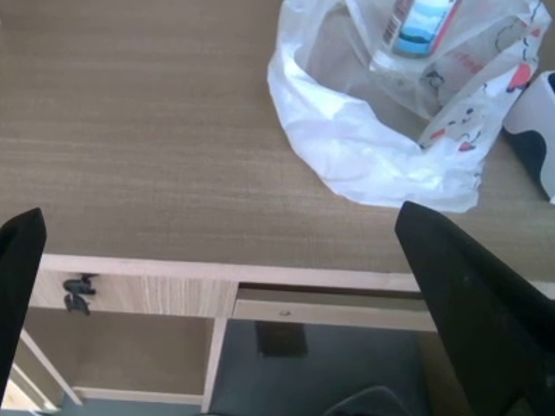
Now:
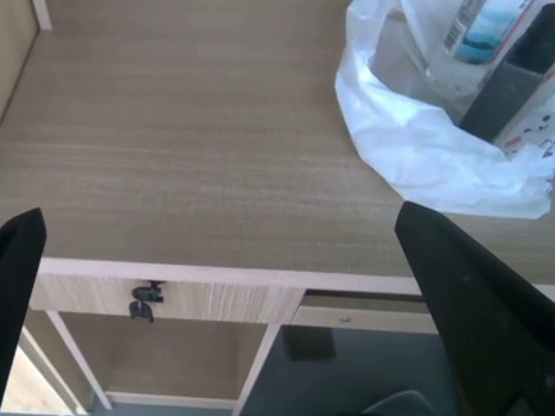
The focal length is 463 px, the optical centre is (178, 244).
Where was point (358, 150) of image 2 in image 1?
[291, 144]
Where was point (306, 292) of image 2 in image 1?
[239, 285]
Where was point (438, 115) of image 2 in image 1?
[361, 108]
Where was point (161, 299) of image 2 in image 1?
[93, 292]
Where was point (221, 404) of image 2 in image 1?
[189, 399]
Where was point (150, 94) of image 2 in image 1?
[92, 88]
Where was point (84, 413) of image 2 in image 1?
[54, 409]
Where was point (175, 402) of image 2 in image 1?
[143, 398]
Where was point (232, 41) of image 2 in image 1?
[180, 35]
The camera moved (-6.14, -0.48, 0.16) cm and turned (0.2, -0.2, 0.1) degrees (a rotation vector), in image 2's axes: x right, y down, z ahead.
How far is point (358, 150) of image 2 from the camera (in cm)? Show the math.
Same point in image 1: (291, 144)
Lens distortion: small
With the camera's turn undone = (291, 144) rotated by (-0.2, 0.2, -0.1) degrees = (292, 145)
Parallax in x = 292 − 358 = -66 px
Pixels from centre = 292 − 178 = 114 px
Depth = (focal length × move right − pixels from centre × move ahead) / parallax = (463 × (-6.14) − 114 × 0.16) / (-66) = (-2842.82 − 18.24) / (-66) = -2861.06 / (-66) = 43.3 cm
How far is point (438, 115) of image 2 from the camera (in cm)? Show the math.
Same point in image 1: (361, 108)
Lens distortion: small
With the camera's turn undone = (361, 108) rotated by (-0.2, 0.2, -0.1) degrees = (362, 109)
Parallax in x = 362 − 438 = -76 px
Pixels from centre = 362 − 178 = 184 px
Depth = (focal length × move right − pixels from centre × move ahead) / parallax = (463 × (-6.14) − 184 × 0.16) / (-76) = (-2842.82 − 29.44) / (-76) = -2872.26 / (-76) = 37.8 cm
